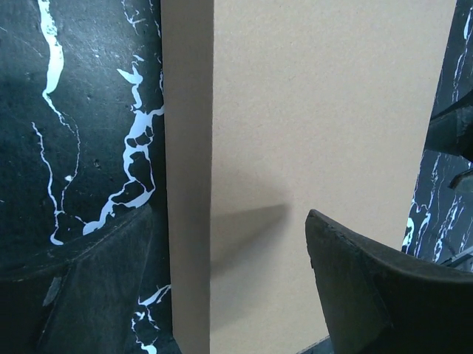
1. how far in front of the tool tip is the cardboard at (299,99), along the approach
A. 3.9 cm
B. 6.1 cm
A.
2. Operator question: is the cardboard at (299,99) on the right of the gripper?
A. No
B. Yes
B.
